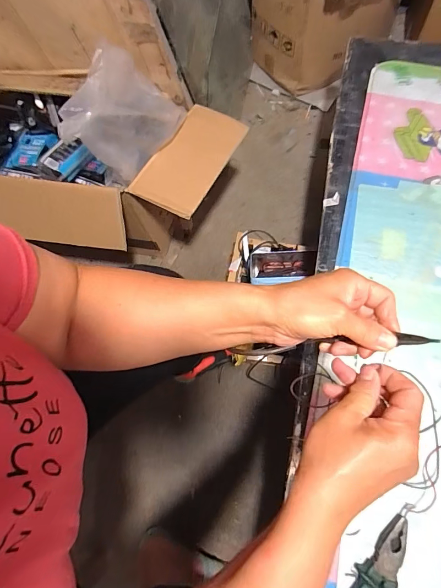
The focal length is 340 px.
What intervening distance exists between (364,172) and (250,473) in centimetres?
63.7

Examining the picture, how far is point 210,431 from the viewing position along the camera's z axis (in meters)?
0.77

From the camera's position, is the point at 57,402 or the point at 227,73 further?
the point at 227,73

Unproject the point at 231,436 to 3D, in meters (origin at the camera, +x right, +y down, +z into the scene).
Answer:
(0.034, 0.297, 0.762)

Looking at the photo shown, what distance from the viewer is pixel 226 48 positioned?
34.41 inches

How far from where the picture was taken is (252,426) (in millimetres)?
763

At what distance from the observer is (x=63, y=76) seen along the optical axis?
73.4 centimetres

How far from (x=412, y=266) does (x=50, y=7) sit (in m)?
0.77

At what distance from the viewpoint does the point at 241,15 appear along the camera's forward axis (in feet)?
3.05

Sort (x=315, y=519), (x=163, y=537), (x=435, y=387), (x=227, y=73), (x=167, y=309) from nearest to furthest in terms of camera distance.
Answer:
(x=315, y=519)
(x=167, y=309)
(x=435, y=387)
(x=163, y=537)
(x=227, y=73)

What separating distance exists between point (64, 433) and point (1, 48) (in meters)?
0.80

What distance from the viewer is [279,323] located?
0.28m

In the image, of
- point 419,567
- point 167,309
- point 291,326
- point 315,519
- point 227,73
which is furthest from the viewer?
point 227,73

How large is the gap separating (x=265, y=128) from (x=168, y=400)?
2.683 ft

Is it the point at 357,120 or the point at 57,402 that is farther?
the point at 357,120

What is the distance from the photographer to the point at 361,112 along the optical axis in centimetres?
63.7

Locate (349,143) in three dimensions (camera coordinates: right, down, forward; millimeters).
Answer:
(258, -299, 621)

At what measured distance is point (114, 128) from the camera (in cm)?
57.3

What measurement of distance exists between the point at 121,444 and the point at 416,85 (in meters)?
0.98

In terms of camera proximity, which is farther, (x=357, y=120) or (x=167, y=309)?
(x=357, y=120)

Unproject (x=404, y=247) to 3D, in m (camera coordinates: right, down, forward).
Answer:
(0.317, -0.081, 0.537)

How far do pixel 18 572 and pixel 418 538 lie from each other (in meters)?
0.42

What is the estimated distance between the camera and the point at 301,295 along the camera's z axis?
276 millimetres
